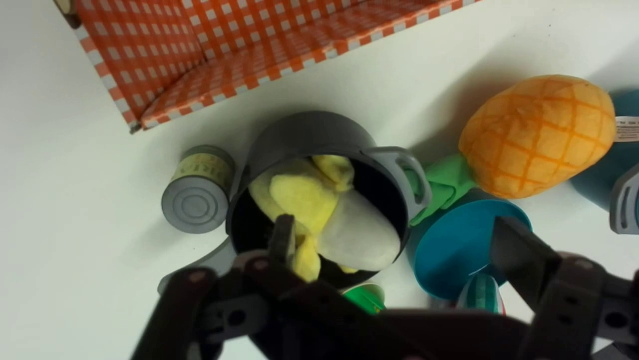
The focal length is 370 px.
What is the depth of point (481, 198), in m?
0.316
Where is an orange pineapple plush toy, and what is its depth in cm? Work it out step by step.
Pixel: (537, 134)
Edges: (515, 85), (563, 180)
Size in pixels = √((563 − 515)² + (180 − 85)²) = 106 px
Actual size ≈ 7.4 cm
Distance = focal length × actual size ÷ size in pixels = 370 × 7.4 ÷ 106 = 25.8 cm
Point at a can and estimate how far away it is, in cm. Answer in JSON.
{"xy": [196, 194], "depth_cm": 23.6}
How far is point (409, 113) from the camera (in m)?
0.300
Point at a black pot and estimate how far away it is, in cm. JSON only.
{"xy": [313, 133], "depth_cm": 22.6}
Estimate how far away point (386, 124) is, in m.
0.301
